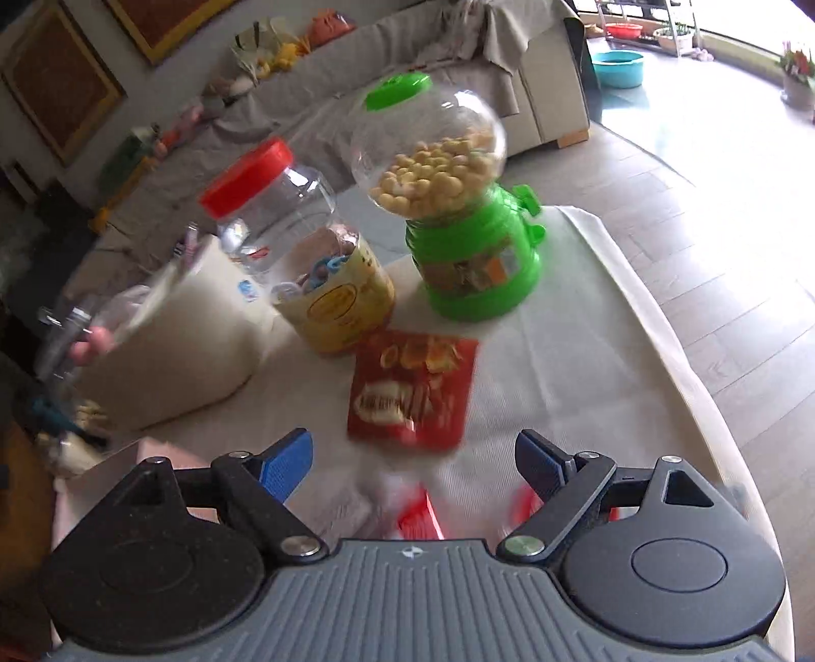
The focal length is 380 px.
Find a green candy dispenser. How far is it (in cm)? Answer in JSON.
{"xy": [428, 145], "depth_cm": 18.2}
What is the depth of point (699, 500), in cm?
6.4
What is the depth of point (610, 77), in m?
1.468
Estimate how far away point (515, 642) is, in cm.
3.7
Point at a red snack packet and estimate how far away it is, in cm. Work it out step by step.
Position in the image: (411, 380)
Edges: (402, 443), (419, 334)
Size in pixels = √((419 - 402)² + (443 - 334)²) = 110 px
True size ≈ 6.6 cm
Depth = focal length × true size / size in pixels = 380 × 6.6 / 110 = 22.8 cm
